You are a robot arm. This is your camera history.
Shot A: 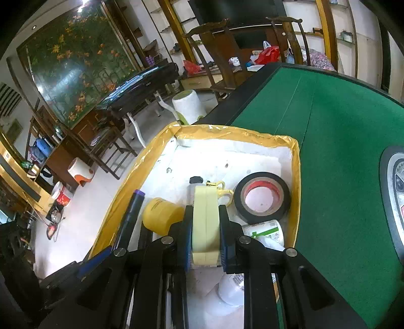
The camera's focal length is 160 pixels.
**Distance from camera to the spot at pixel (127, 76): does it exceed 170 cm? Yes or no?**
yes

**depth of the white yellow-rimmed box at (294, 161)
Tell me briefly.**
About 14.8 cm from the camera.

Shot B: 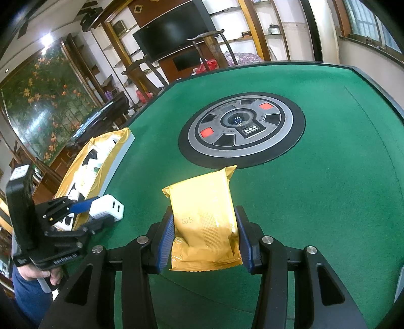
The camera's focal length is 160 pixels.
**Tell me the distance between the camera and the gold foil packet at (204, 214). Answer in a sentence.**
It's 10.2 cm away.

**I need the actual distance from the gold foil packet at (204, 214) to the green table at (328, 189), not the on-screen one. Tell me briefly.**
Estimated: 13.0 cm.

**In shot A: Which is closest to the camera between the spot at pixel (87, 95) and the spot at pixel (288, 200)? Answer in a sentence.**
I'd say the spot at pixel (288, 200).

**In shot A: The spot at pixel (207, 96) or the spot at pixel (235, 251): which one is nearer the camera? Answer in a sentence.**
I'd say the spot at pixel (235, 251).

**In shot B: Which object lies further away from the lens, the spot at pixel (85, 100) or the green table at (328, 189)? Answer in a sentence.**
The spot at pixel (85, 100), it's more distant.

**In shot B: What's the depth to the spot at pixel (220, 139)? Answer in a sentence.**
That's 23.6 cm.

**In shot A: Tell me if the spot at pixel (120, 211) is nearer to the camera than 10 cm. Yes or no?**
no

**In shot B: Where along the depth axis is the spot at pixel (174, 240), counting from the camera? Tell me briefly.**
Roughly 10.5 cm from the viewpoint.

